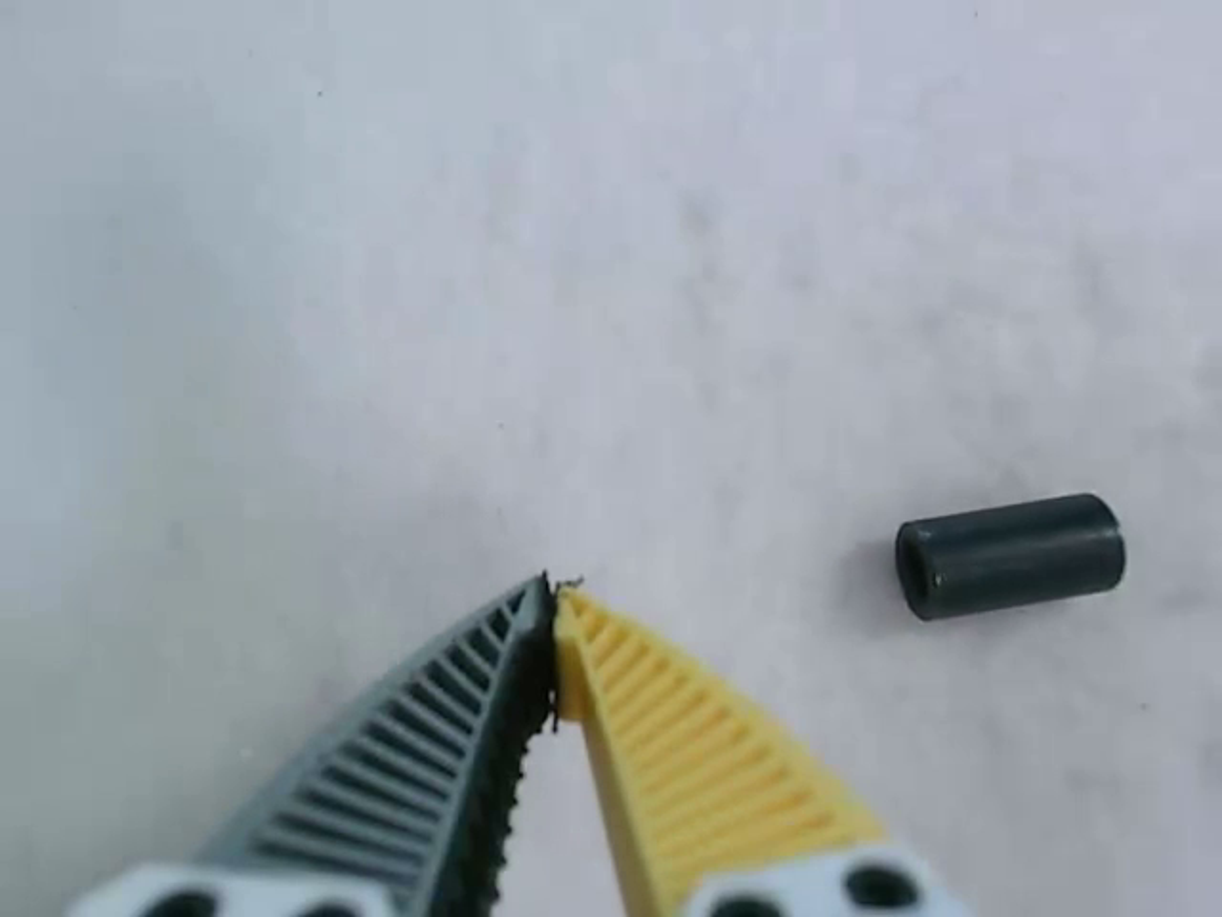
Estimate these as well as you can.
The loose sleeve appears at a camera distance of 15.4cm.
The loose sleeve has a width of 1.8cm.
